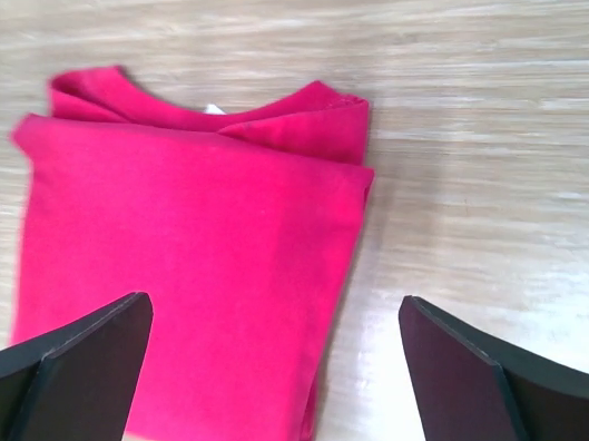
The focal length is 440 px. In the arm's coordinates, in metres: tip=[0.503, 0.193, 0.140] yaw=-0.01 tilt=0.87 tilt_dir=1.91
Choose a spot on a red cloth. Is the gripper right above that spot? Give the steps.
Red cloth: at (227, 216)
Spot straight below the gripper: (340, 275)
Gap right in the picture ≈ -0.068 m
Gap up in the picture ≈ 0.031 m
Picture right, in the arm's axes = (cos(yaw), sin(yaw)) = (cos(-0.01), sin(-0.01)) = (1.000, -0.010)
Picture up, in the arm's axes = (-sin(yaw), cos(yaw)) = (0.010, 1.000)
Move = gap right * picture right + gap up * picture up = -0.068 * (1.000, -0.010) + 0.031 * (0.010, 1.000) = (-0.068, 0.032) m
New position = tip + move = (0.503, 0.193) + (-0.068, 0.032) = (0.435, 0.225) m
Distance to move = sqrt((-0.068)^2 + 0.032^2) = 0.075 m
Lined up (within 0.02 m)? 0.075 >= 0.02, so no
